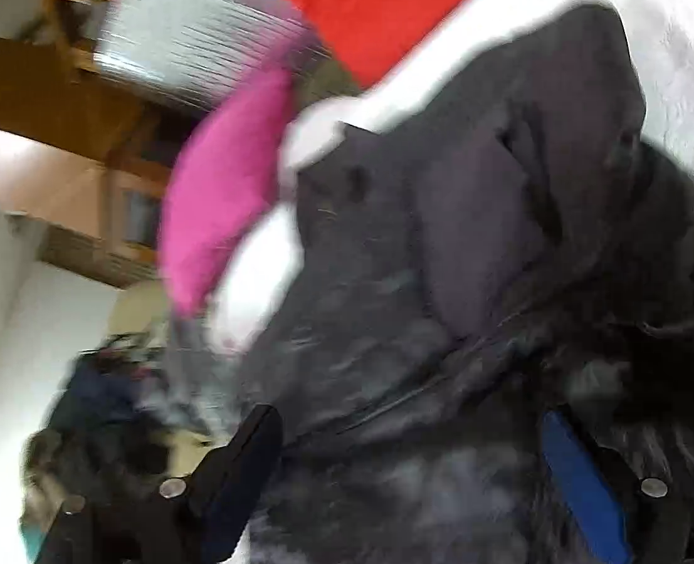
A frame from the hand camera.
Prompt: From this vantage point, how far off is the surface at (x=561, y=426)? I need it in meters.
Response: 0.089

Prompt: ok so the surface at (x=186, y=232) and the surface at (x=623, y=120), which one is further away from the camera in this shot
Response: surface at (x=186, y=232)

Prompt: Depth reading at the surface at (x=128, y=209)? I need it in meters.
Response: 0.895

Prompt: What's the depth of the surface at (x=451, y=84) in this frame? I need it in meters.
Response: 0.260

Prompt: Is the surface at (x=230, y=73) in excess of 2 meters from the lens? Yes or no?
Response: no

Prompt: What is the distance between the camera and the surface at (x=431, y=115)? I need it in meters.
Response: 0.271

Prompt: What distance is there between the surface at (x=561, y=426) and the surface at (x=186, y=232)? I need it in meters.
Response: 0.616

